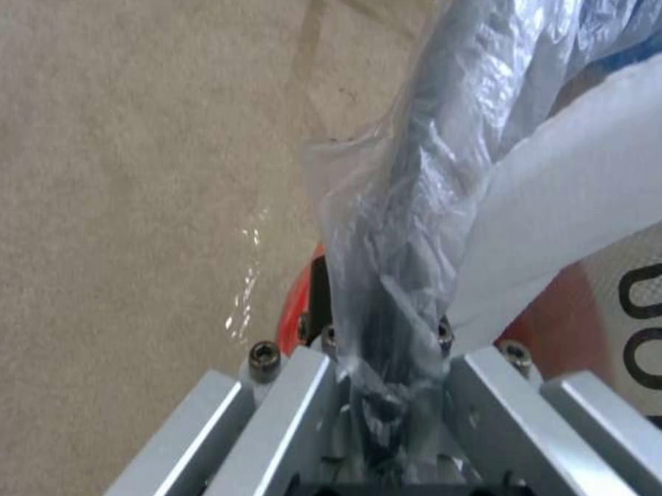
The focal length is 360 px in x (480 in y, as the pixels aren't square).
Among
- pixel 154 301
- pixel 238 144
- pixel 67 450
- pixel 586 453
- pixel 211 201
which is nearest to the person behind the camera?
pixel 586 453

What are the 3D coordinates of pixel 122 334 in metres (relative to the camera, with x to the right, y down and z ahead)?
(-0.233, 0.073, 0.397)

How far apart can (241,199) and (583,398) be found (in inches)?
19.85

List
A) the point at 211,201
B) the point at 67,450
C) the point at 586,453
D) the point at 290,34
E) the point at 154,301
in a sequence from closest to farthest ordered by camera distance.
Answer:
the point at 586,453 → the point at 67,450 → the point at 154,301 → the point at 211,201 → the point at 290,34

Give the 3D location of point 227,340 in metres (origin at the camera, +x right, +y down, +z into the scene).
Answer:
(-0.128, 0.084, 0.438)

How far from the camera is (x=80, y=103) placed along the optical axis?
50.6 cm

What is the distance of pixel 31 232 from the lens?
1.340ft

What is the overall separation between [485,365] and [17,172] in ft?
1.809

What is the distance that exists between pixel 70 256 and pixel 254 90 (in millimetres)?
365

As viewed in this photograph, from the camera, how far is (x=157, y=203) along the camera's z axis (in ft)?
1.585

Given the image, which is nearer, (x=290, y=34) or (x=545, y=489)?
(x=545, y=489)

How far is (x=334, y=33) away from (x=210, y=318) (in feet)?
2.017

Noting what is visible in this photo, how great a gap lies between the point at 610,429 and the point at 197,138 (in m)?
0.574

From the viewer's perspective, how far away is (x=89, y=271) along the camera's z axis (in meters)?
0.414

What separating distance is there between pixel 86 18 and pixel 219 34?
21.5 centimetres

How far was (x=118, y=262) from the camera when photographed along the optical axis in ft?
1.411

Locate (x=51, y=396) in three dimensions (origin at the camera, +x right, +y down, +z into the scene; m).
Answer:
(-0.277, 0.110, 0.349)

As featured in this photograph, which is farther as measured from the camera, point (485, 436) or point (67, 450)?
point (67, 450)

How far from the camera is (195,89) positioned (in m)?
0.601

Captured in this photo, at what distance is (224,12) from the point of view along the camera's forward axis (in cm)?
72.0

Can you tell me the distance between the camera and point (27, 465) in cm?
32.1

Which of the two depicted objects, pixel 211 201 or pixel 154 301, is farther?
pixel 211 201

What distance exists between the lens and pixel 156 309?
423 mm
